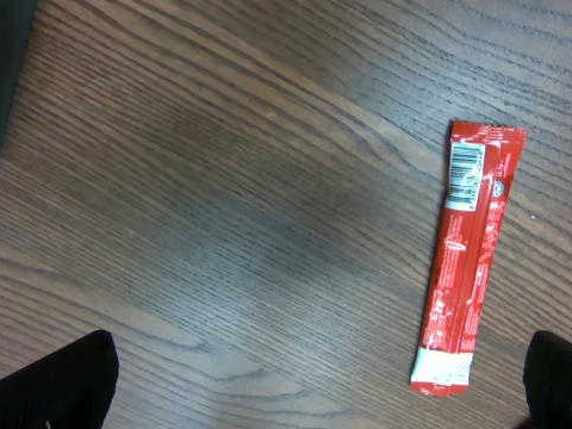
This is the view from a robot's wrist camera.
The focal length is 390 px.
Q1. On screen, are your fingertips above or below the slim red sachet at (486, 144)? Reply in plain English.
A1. The fingertips appear below the slim red sachet at (486, 144) in the 2D image.

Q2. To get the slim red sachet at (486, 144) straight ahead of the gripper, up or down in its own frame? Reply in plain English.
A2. In the tool frame, pointing straight at the slim red sachet at (486, 144) requires the gripper to move up.

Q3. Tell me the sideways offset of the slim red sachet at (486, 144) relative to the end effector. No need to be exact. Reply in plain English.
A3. The lateral offset of the slim red sachet at (486, 144) from the gripper fingertips is 8 cm to the right.

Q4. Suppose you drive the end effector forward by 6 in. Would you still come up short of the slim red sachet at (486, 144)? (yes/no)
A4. no

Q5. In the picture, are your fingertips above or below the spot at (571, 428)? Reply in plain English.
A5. In the picture, the fingertips are above the spot at (571, 428).

